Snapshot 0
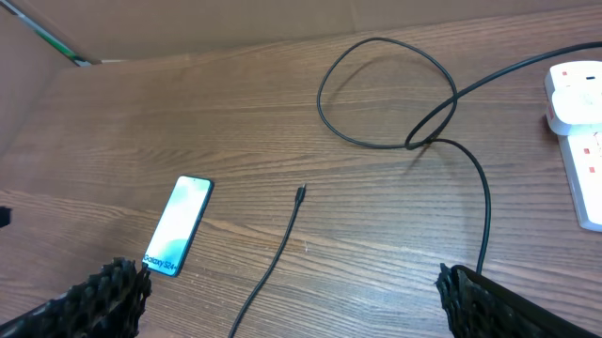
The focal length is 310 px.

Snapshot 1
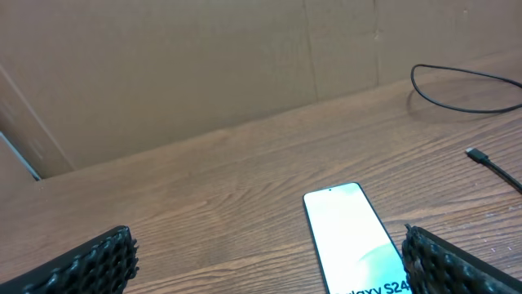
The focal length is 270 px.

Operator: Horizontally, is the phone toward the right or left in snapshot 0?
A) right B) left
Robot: B
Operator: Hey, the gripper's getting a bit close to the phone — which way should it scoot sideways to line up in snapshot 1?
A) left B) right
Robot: B
